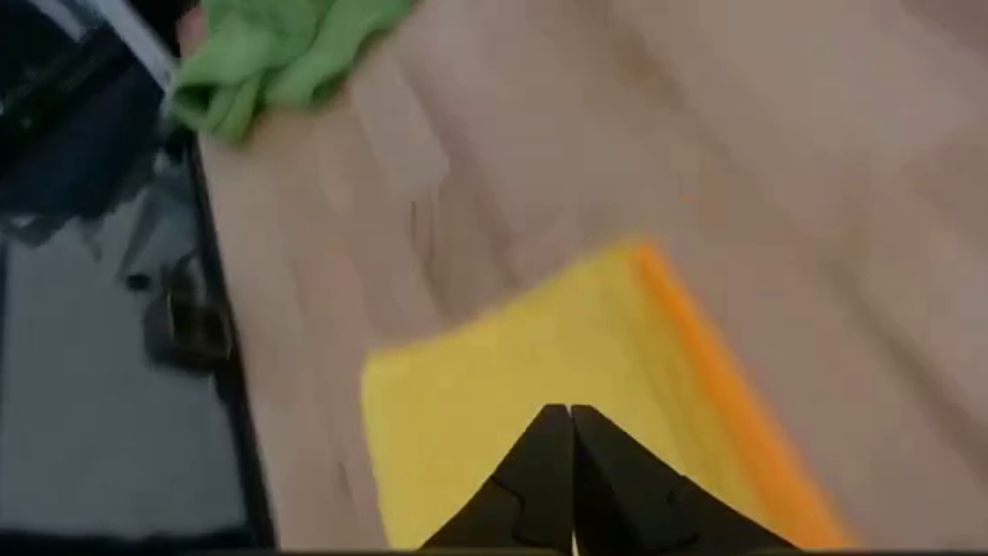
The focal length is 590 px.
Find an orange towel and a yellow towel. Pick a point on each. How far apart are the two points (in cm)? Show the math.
Orange towel: pixel (727, 400), depth ≈ 26.4 cm
Yellow towel: pixel (490, 387), depth ≈ 31.0 cm
Difference across the image ≈ 11.0 cm
Depth difference = 31.0 - 26.4 = 4.6 cm
Distance = sqrt(difference across the image^2 + depth difference^2) = sqrt(11.0^2 + 4.6^2) = 11.9 cm
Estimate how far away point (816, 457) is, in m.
0.244
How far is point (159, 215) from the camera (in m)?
0.503
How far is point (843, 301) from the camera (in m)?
0.260
